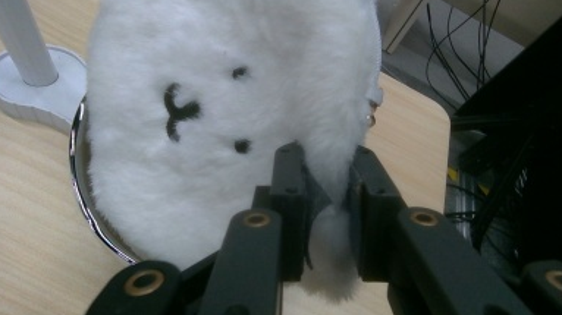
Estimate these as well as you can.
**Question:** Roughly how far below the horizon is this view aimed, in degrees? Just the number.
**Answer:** 54

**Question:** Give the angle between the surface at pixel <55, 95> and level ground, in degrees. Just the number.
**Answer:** 1

